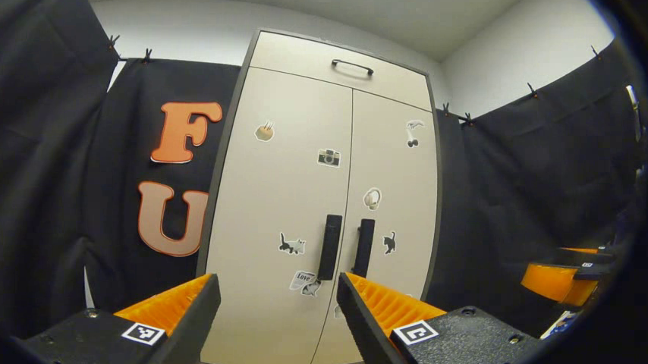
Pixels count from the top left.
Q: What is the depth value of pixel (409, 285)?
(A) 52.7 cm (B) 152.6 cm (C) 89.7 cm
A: A
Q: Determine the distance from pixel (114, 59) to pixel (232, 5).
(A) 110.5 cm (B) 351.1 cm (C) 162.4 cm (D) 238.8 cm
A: C
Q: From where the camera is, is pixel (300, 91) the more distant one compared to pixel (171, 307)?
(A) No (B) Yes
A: B
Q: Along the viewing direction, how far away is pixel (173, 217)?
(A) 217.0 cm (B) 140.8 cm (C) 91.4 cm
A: C
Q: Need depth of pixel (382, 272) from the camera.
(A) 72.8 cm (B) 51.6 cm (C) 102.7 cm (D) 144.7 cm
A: B
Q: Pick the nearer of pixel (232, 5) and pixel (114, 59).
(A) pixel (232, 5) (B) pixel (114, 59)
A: B
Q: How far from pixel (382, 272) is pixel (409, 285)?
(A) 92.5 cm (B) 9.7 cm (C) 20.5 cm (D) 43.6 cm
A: B
